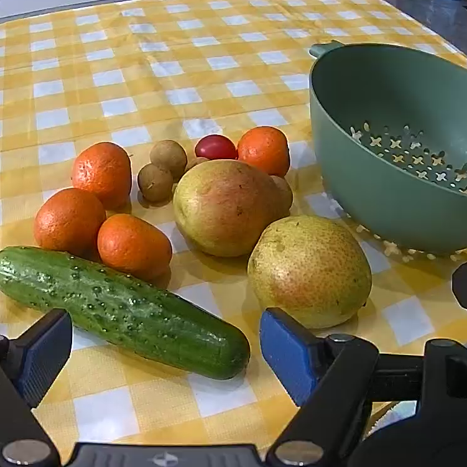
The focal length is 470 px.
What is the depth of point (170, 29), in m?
0.543
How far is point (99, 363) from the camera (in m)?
0.241
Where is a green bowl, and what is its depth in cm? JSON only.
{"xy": [423, 149], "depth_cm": 37.2}
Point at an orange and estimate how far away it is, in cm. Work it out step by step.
Position in the image: (101, 171)
Edges: (79, 155), (130, 188)
Size in pixels = √((130 - 79)² + (188 - 155)²) = 61 px
True size ≈ 4.1 cm
Distance = focal length × true size / size in pixels = 470 × 4.1 / 61 = 31.6 cm
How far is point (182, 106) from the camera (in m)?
0.420
